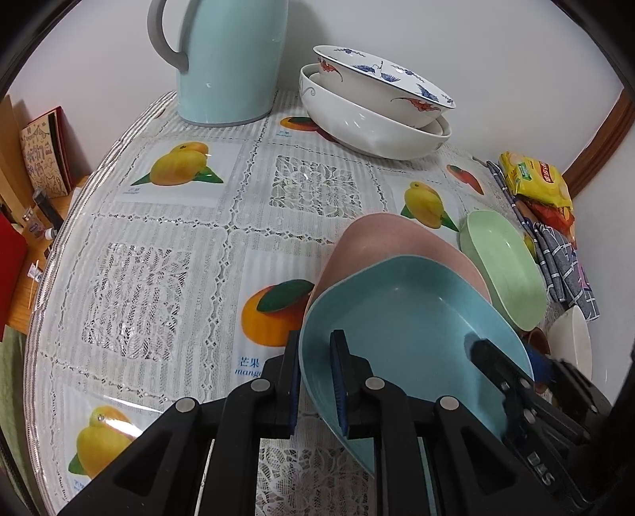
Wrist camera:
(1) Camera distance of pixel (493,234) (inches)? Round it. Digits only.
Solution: 10
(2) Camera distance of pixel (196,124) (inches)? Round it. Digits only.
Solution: 9
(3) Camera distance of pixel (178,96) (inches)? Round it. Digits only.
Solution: 8
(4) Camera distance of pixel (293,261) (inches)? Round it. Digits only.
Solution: 7
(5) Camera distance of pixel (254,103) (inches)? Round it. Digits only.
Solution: 9
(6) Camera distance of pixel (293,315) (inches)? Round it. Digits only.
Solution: 6
